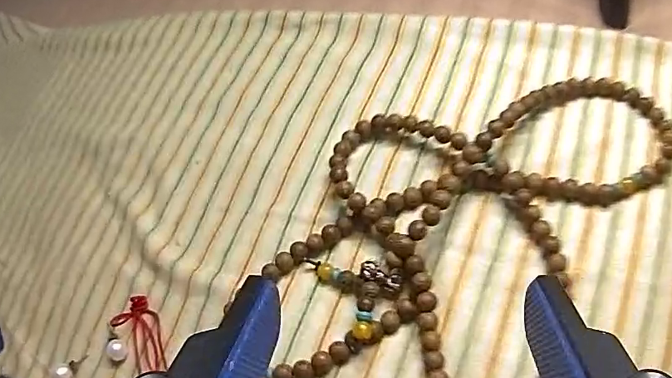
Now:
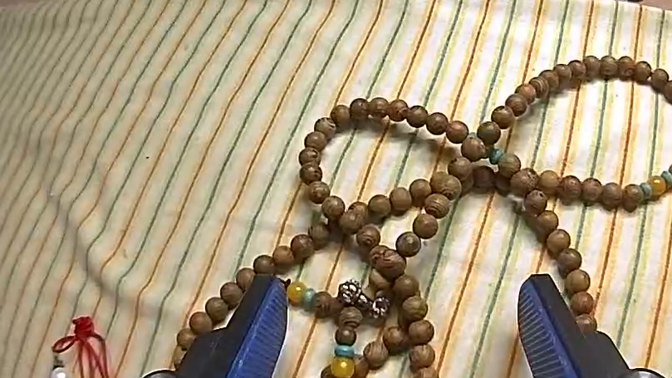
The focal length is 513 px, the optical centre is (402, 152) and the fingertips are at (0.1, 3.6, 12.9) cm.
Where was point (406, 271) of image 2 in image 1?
[415, 252]
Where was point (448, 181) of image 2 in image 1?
[450, 180]
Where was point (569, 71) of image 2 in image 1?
[554, 91]
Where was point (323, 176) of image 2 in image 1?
[349, 177]
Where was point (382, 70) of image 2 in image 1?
[398, 91]
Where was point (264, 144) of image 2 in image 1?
[299, 151]
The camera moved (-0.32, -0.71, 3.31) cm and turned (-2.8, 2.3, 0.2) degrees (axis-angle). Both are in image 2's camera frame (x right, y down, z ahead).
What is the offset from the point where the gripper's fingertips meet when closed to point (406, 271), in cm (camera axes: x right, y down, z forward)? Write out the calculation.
Same point in image 1: (415, 252)
Lens distortion: small
Corrected for the turn = (415, 252) rotated by (2.8, -2.3, -0.2) degrees = (395, 226)
Parallax in y = 226 - 271 = -45 px
Pixels from centre = 226 - 152 = 74 px
Depth = (focal length · move down - pixels from centre · move ahead) / parallax = (513 · (-0.71) - 74 · 3.31) / (-45) = (-364.23 - 244.94) / (-45) = -609.17 / (-45) = 13.5 cm
Right of the camera = (x - centre x) · depth / focal length = (406 - 402) · 13.5 / 513 = 0.1 cm
Down from the camera = (y - centre y) · depth / focal length = (271 - 152) · 13.5 / 513 = 3.1 cm
Offset = (right, down, depth) - fingertips = (0.1, 3.1, 13.5) - (0.1, 3.6, 12.9) = (0.0, -0.5, 0.6) cm
Between the fingers? maybe
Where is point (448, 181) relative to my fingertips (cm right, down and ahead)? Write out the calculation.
Same point in image 1: (450, 180)
Lens distortion: small
Corrected for the turn = (450, 180) rotated by (2.8, -2.3, -0.2) degrees = (429, 155)
Parallax in y = 155 - 181 = -26 px
Pixels from centre = 155 - 152 = 3 px
Depth = (focal length · move down - pixels from centre · move ahead) / parallax = (513 · (-0.71) - 3 · 3.31) / (-26) = (-364.23 - 9.93) / (-26) = -374.16 / (-26) = 14.4 cm
Right of the camera = (x - centre x) · depth / focal length = (448 - 402) · 14.4 / 513 = 1.3 cm
Down from the camera = (y - centre y) · depth / focal length = (181 - 152) · 14.4 / 513 = 0.8 cm
Offset = (right, down, depth) - fingertips = (1.3, 0.8, 14.4) - (0.1, 3.6, 12.9) = (1.2, -2.8, 1.5) cm
Between the fingers? no
